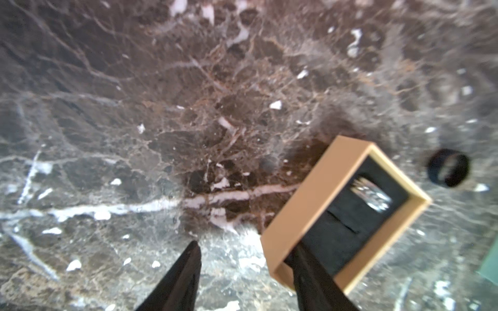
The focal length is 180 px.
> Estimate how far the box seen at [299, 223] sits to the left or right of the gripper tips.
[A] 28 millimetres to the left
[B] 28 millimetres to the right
[B] 28 millimetres to the right
